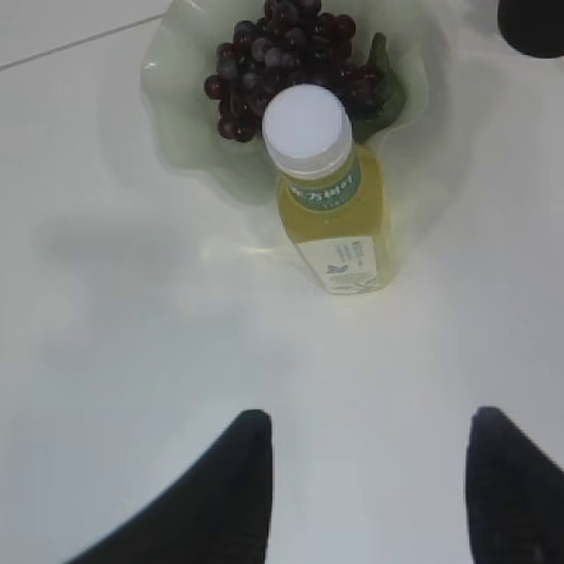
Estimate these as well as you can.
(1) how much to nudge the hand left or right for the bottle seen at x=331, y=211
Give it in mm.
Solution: The TCP must translate sideways to align with the bottle seen at x=331, y=211, by 17 millimeters left.
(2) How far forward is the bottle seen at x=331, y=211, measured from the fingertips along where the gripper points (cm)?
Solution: Along the tool axis, the bottle seen at x=331, y=211 sits beyond the tool tip by 22.7 centimeters.
